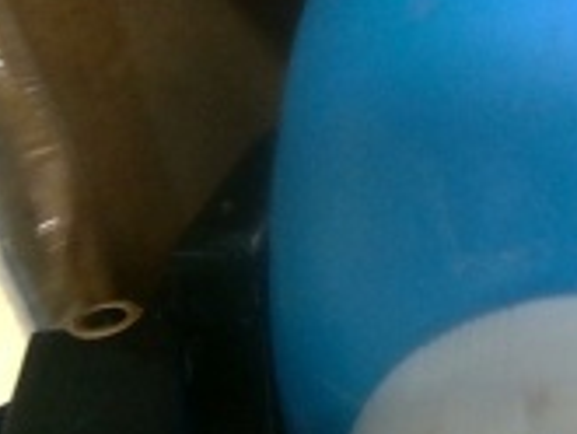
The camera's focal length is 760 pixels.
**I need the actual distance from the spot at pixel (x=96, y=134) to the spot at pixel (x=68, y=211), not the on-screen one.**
approximately 9 mm

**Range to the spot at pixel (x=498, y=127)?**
approximately 65 mm

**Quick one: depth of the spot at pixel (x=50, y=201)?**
approximately 77 mm

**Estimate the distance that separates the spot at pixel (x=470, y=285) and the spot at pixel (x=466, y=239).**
approximately 4 mm

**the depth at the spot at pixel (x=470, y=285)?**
approximately 66 mm

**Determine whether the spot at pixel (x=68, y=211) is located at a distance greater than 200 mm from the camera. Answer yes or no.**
no

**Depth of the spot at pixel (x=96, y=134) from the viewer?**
approximately 83 mm

